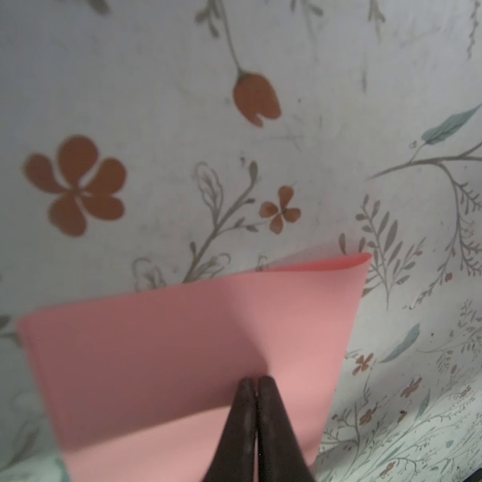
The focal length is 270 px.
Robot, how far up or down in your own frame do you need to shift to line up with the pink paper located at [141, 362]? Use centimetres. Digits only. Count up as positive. +2.8
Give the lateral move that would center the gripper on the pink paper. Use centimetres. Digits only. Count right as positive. -3.1
